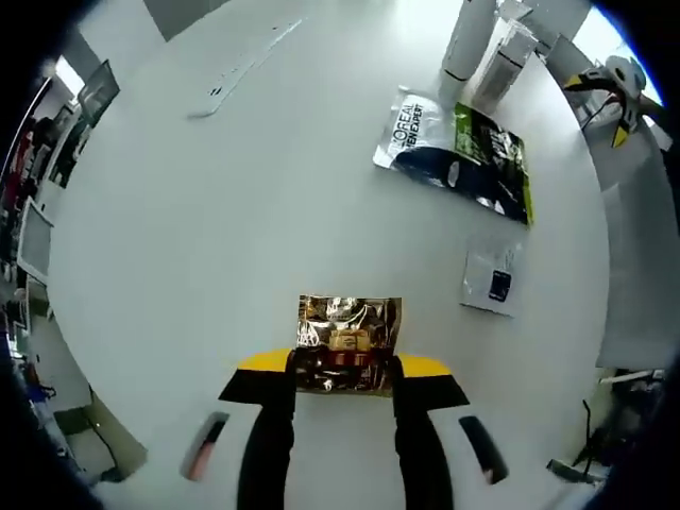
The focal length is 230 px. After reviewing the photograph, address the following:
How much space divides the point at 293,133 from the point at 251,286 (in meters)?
0.133

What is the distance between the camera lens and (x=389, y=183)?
6.36 inches

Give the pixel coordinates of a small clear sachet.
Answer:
(492, 282)

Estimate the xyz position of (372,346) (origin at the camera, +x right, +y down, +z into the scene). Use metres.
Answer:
(0.015, 0.050, 0.114)

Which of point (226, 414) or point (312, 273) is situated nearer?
point (226, 414)

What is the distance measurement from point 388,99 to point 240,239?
18.7 cm

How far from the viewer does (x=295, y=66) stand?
195 millimetres

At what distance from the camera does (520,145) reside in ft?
0.559

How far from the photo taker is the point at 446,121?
16.9 centimetres

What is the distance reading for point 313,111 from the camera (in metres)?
0.178

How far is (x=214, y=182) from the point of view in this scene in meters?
0.167

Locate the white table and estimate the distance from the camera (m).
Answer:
[213,244], 0.157 m

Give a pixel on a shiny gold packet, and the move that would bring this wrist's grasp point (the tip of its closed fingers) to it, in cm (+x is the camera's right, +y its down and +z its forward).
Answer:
(349, 337), offset (0.5, -0.6, -0.9)

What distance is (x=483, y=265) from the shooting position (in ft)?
0.490

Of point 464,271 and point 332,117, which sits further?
point 332,117

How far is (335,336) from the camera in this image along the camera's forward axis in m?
0.116

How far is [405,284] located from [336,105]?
0.170 metres

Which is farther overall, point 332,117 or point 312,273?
point 332,117

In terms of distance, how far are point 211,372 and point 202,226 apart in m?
0.121

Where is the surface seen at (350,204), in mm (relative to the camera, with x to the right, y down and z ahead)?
(4, -36, 160)
